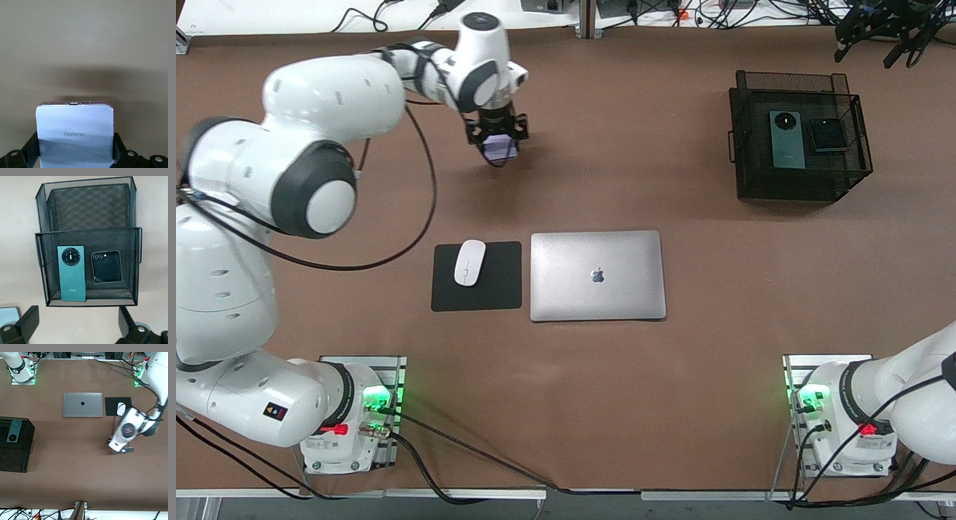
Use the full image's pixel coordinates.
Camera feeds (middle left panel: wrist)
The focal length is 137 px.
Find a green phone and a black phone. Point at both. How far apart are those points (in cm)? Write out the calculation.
Green phone: at (71, 273), depth ≈ 36.0 cm
Black phone: at (106, 266), depth ≈ 34.7 cm
Offset across the image ≈ 9.2 cm
Depth offset = 36.0 − 34.7 = 1.3 cm
Distance = √(offset across the image² + depth offset²) = √(9.2² + 1.3²) = 9.3 cm
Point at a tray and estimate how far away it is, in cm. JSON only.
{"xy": [135, 263], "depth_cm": 34.5}
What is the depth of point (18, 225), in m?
0.479
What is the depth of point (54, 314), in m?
0.554
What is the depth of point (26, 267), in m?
0.514
